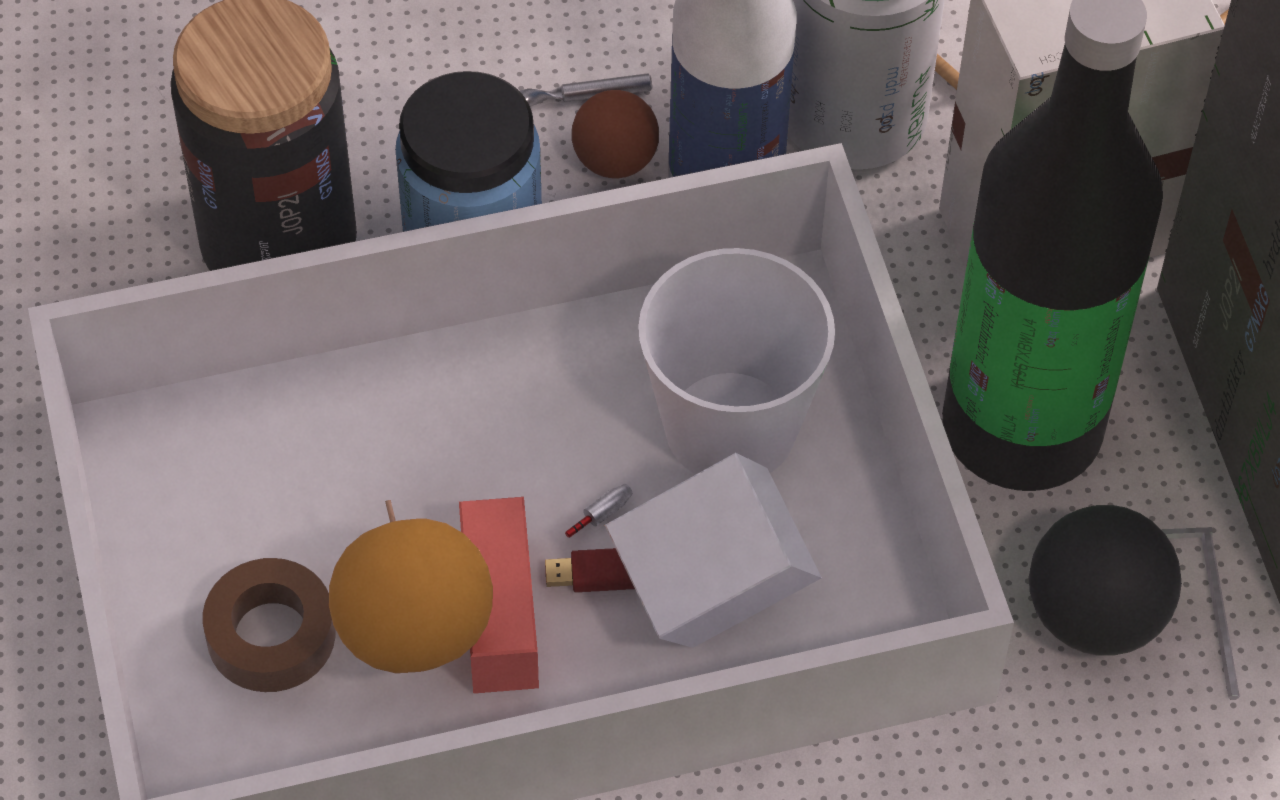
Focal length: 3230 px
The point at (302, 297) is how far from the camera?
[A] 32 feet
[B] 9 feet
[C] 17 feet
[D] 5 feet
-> D
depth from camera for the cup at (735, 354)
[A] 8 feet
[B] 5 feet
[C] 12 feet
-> B
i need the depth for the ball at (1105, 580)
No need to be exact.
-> 5 feet
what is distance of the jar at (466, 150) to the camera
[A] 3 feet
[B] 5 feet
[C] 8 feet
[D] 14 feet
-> B
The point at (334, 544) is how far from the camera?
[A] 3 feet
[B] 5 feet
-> B
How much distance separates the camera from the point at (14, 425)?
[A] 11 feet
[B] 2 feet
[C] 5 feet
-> C
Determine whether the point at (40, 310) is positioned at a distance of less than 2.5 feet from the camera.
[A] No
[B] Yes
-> A
